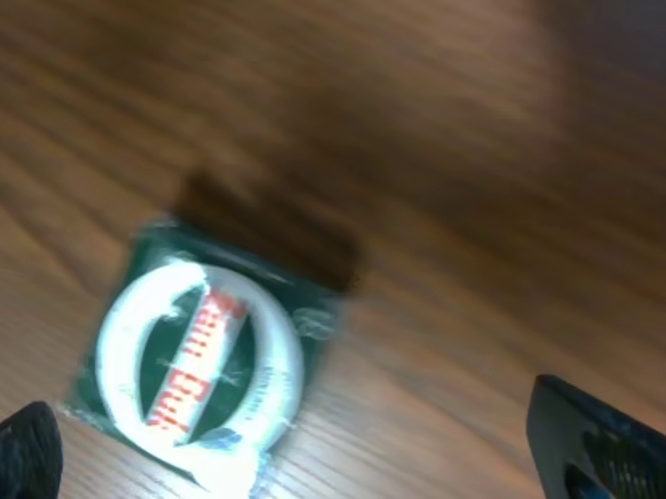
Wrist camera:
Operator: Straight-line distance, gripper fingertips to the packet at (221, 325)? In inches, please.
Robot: About 2.0in.
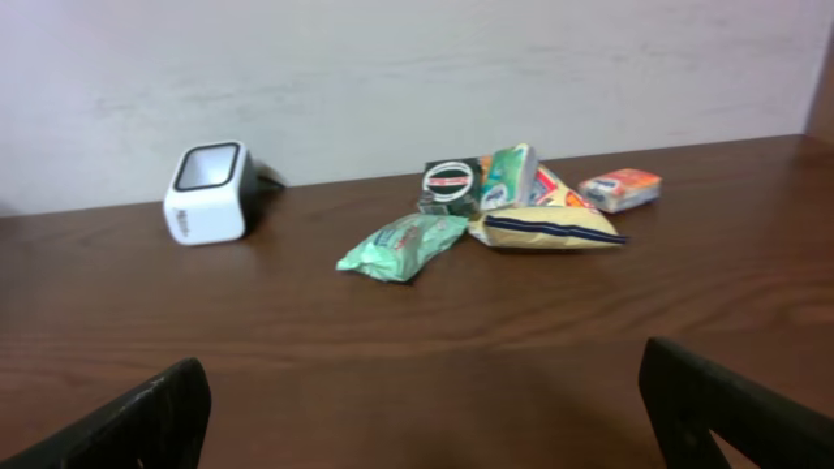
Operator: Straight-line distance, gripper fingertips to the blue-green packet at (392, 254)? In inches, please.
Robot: About 11.5in.
